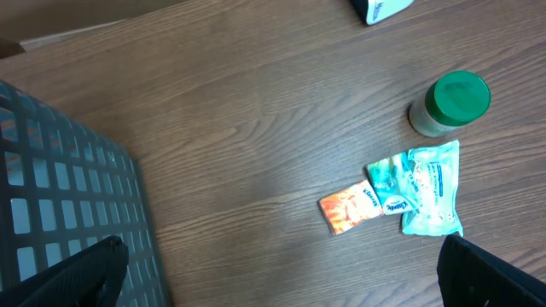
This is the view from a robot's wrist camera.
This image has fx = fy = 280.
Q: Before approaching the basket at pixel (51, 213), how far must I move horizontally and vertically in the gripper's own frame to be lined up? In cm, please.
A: 17.9 centimetres to the left; 6.9 centimetres down.
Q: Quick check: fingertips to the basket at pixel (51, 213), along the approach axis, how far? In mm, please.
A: 107 millimetres.
